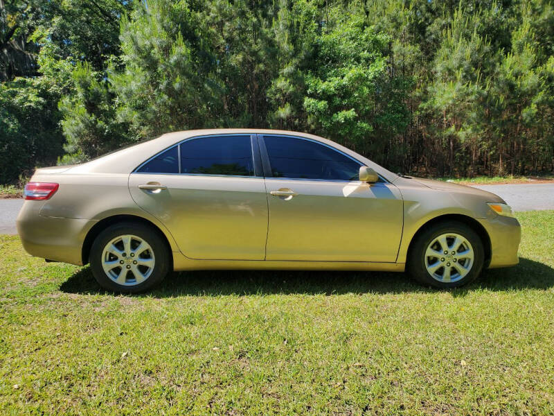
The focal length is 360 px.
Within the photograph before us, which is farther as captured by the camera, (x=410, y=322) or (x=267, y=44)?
(x=267, y=44)

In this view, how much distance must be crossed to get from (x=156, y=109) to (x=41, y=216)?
9925mm

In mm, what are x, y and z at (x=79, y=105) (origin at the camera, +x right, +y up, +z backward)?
(-7043, 3651, -12969)

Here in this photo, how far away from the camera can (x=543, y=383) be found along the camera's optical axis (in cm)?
236

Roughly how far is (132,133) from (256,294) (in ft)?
40.0

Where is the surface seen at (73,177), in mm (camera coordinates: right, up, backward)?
(-2013, 298, -3594)

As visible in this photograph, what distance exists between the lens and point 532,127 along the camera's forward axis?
17.0m

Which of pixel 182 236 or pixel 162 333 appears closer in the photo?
pixel 162 333

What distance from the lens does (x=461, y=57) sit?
15836mm

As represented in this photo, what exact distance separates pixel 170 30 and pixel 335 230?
12.1 metres

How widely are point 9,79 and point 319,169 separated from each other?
2142 centimetres

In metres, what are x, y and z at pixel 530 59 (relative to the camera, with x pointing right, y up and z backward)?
(11.15, 6.54, -15.98)

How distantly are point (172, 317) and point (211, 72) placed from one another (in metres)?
12.0

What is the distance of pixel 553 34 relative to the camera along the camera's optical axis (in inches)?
685

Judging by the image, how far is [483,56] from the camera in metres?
16.2

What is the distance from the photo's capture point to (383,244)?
12.3 feet

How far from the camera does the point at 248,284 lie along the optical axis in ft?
13.1

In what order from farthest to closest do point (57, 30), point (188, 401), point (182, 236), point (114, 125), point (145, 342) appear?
point (57, 30), point (114, 125), point (182, 236), point (145, 342), point (188, 401)

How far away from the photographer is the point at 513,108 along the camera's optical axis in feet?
54.7

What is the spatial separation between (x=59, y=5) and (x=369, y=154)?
52.2 feet

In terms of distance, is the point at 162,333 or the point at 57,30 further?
the point at 57,30

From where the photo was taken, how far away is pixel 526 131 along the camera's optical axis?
56.4 ft

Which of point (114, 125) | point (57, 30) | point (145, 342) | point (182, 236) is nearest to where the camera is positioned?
point (145, 342)
